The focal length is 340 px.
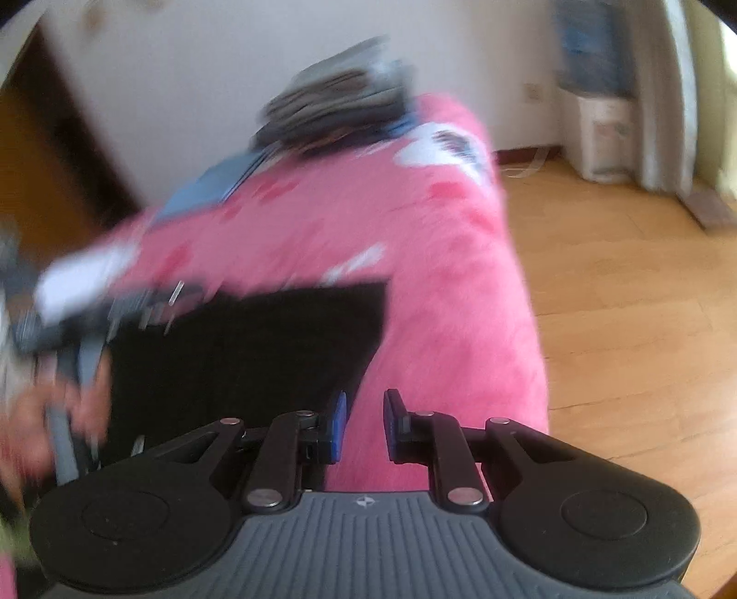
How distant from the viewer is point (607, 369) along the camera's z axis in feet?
2.048

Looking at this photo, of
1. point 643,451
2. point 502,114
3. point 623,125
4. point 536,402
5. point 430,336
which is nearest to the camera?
point 536,402

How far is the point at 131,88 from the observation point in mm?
1204

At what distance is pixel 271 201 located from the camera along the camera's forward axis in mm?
518

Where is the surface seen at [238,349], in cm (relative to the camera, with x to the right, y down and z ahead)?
(-10.9, 3.1, 27.8)

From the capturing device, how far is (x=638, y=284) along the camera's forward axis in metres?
0.719

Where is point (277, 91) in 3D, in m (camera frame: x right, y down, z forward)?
(-0.395, -0.985, 1.263)

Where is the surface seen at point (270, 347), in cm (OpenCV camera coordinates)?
(-7.6, 2.8, 26.5)

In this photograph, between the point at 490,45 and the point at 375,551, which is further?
the point at 490,45

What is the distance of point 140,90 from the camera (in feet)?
4.009

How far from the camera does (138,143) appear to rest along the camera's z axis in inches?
57.88

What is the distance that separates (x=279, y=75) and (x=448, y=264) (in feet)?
4.709

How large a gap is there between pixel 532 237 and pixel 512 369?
3.003 ft

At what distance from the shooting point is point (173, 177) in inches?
64.45

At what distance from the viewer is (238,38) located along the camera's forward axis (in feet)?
3.489

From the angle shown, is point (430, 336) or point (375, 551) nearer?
point (375, 551)

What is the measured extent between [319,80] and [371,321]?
0.468m

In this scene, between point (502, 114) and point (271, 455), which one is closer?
point (271, 455)

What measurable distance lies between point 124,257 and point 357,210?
55.8cm

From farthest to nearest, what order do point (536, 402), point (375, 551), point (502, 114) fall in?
point (502, 114), point (536, 402), point (375, 551)

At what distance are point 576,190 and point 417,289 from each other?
1.180 m

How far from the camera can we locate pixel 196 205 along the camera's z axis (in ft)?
2.178

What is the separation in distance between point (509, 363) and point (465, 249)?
0.118m
